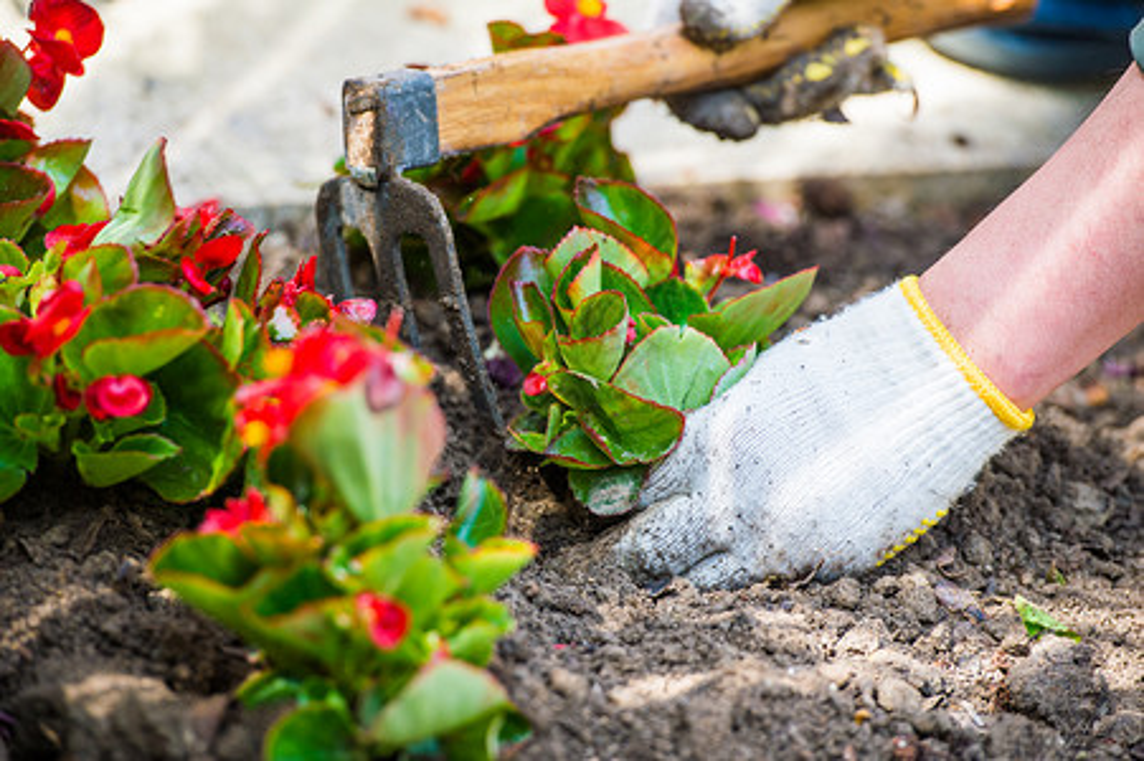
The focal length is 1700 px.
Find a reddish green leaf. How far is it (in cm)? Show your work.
Position in the image: (371, 447)
Endpoints: (292, 429), (435, 462)
Size in pixels = √((435 − 292)² + (462 − 429)²) = 147 px
Physical size ≈ 4.4 cm
Depth = focal length × physical size ÷ size in pixels = 1700 × 4.4 ÷ 147 = 50.9 cm
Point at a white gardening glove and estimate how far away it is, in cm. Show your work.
Position in the image: (823, 452)
Endpoints: (625, 564), (975, 366)
Size in pixels = √((975 − 625)² + (564 − 366)²) = 402 px
Physical size ≈ 16.5 cm
Depth = focal length × physical size ÷ size in pixels = 1700 × 16.5 ÷ 402 = 69.8 cm
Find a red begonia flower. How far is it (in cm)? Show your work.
Position in the image: (308, 384)
Endpoints: (239, 422), (381, 348)
Size in pixels = √((381 − 239)² + (422 − 348)²) = 160 px
Physical size ≈ 4.9 cm
Depth = focal length × physical size ÷ size in pixels = 1700 × 4.9 ÷ 160 = 52.1 cm
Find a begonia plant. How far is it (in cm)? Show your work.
Position in the image: (625, 338)
Endpoints: (556, 462), (673, 221)
Size in pixels = √((673 − 556)² + (462 − 221)²) = 268 px
Physical size ≈ 11.0 cm
Depth = focal length × physical size ÷ size in pixels = 1700 × 11.0 ÷ 268 = 69.8 cm
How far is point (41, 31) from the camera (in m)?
0.671
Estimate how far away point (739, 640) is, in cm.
63.3
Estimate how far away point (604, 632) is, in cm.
63.5
